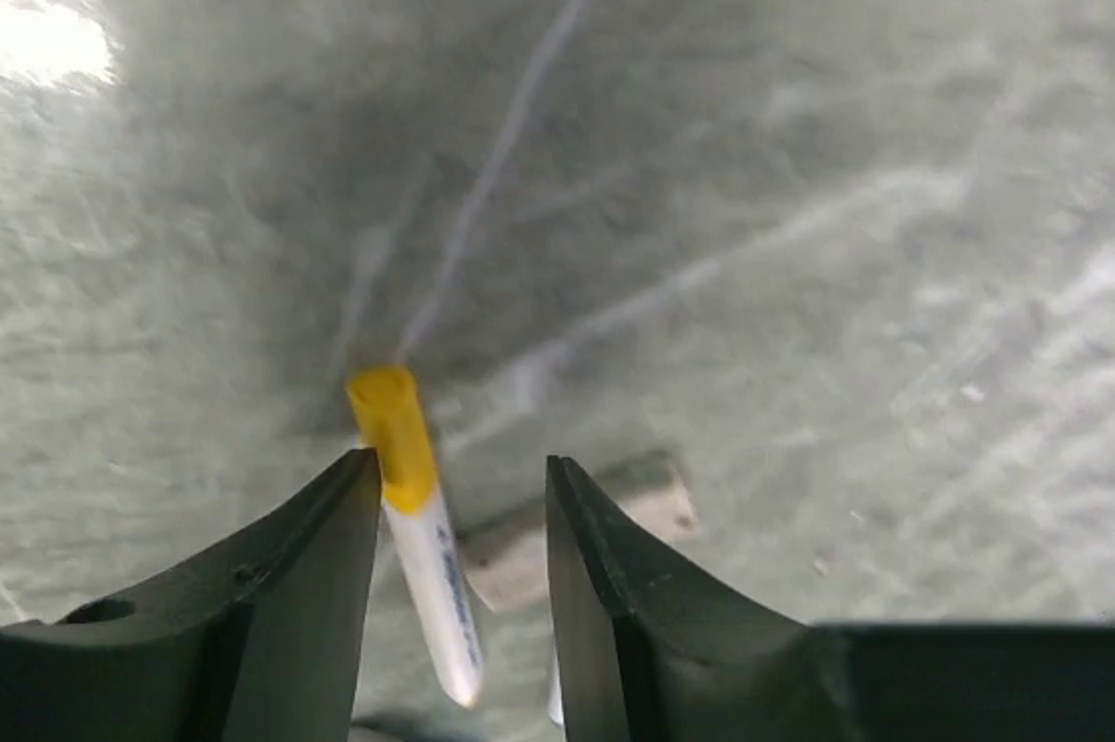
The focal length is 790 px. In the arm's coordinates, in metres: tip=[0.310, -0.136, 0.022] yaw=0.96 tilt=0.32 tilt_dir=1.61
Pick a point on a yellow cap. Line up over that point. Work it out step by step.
Yellow cap: at (392, 434)
Where the gripper would land: (446, 417)
Gap right in the picture ≈ -0.012 m
Gap up in the picture ≈ 0.006 m, ignoring height (the point only appears below the landing spot because of the viewpoint)
Picture right, in the arm's axes = (cos(yaw), sin(yaw)) = (cos(0.96), sin(0.96)) = (0.574, 0.819)
Picture up, in the arm's axes = (-sin(yaw), cos(yaw)) = (-0.819, 0.574)
Move = gap right × picture right + gap up × picture up = -0.012 × (0.574, 0.819) + 0.006 × (-0.819, 0.574) = (-0.012, -0.006) m
Goal = tip + move = (0.310, -0.136) + (-0.012, -0.006) = (0.298, -0.142) m
Distance to move = √((-0.012)² + (-0.006)²) = 0.013 m
Already lined up (within 0.02 m)? 0.013 < 0.02, so yes
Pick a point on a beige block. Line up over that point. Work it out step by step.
Beige block: at (656, 500)
Where the gripper would land: (446, 417)
Gap right in the picture ≈ 0.046 m
Gap up in the picture ≈ -0.025 m
Picture right, in the arm's axes = (cos(yaw), sin(yaw)) = (cos(0.96), sin(0.96)) = (0.574, 0.819)
Picture up, in the arm's axes = (-sin(yaw), cos(yaw)) = (-0.819, 0.574)
Move = gap right × picture right + gap up × picture up = 0.046 × (0.574, 0.819) + (-0.025) × (-0.819, 0.574) = (0.047, 0.023) m
Goal = tip + move = (0.310, -0.136) + (0.047, 0.023) = (0.357, -0.113) m
Distance to move = √(0.047² + 0.023²) = 0.052 m
Already lined up (within 0.02 m)? 0.052 ≥ 0.02, so no
